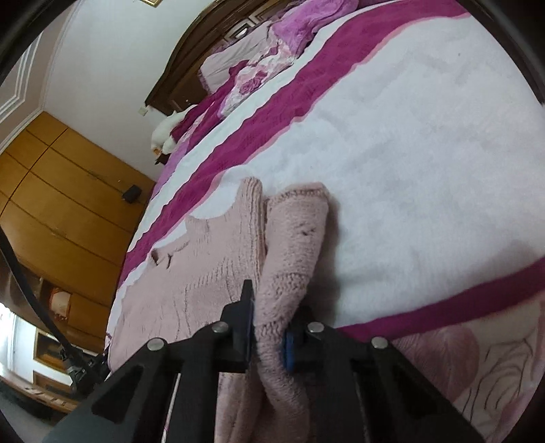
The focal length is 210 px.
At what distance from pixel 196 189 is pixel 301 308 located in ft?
0.928

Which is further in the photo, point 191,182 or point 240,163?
point 191,182

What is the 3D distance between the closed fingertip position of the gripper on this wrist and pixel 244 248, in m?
0.033

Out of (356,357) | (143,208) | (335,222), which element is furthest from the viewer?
(143,208)

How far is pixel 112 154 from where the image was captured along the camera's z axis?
6.444 feet

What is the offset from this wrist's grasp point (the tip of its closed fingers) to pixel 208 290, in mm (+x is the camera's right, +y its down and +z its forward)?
(-46, 11, 37)

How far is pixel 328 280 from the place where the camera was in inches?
3.75

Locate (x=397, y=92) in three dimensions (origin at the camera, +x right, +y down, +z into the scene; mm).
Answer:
(86, -90, 90)

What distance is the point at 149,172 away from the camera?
90.24 inches

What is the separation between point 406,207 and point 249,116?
364 millimetres

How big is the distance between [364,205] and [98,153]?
283.2cm

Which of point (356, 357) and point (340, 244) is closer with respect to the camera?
point (356, 357)

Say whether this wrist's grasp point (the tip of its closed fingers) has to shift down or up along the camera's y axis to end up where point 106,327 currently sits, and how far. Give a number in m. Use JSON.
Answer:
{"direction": "down", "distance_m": 0.865}

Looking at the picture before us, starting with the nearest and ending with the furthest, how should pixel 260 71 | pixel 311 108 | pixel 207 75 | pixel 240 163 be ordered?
pixel 311 108 → pixel 240 163 → pixel 260 71 → pixel 207 75

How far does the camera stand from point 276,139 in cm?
20.7

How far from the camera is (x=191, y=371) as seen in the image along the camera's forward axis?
0.054 meters

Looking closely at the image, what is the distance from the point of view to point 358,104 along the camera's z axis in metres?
0.121

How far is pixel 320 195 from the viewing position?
0.108 meters

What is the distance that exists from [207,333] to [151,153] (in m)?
2.545

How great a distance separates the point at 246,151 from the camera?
25.3 cm

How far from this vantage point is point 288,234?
0.337 feet

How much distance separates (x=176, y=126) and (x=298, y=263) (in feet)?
5.838

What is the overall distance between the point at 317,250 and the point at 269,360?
55 mm

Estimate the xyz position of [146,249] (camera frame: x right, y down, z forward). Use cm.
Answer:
(-30.2, 4.3, 48.3)

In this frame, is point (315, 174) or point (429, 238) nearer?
point (429, 238)

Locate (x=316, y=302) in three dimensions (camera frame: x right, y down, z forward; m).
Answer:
(0.027, 0.034, 0.097)

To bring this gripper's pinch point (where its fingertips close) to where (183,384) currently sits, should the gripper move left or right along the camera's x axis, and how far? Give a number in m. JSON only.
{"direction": "left", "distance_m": 0.025}
